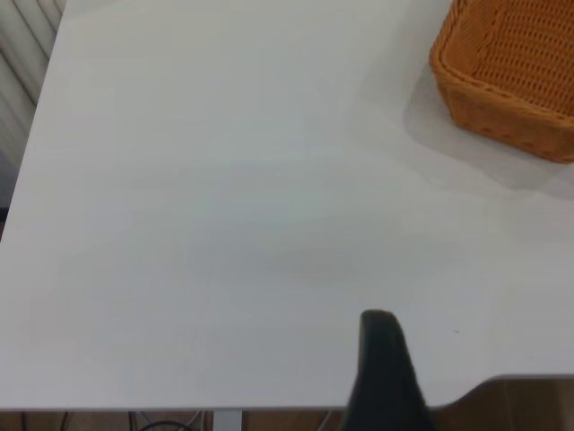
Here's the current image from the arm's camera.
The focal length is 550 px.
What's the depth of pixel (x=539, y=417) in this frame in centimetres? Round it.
114 cm
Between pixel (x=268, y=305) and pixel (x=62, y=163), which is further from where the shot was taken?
pixel (x=62, y=163)
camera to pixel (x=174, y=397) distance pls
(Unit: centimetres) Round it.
47 cm
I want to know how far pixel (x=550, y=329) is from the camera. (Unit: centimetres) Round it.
48 cm
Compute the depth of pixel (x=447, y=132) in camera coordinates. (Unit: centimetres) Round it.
58 cm
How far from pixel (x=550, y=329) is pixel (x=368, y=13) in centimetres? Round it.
41 cm
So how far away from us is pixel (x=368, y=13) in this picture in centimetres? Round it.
66 cm
